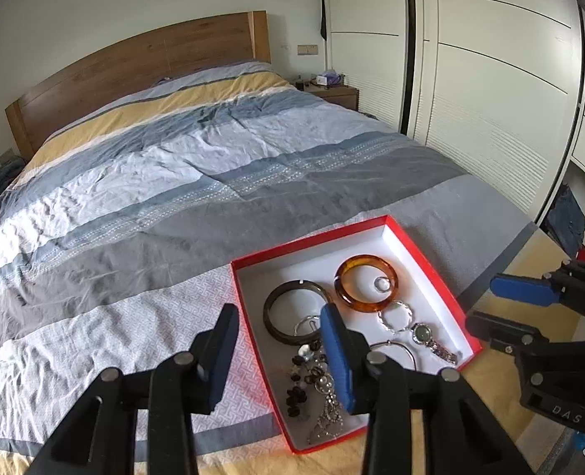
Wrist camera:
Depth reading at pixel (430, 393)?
62 mm

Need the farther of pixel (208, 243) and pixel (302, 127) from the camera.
pixel (302, 127)

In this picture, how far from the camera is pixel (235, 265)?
273 mm

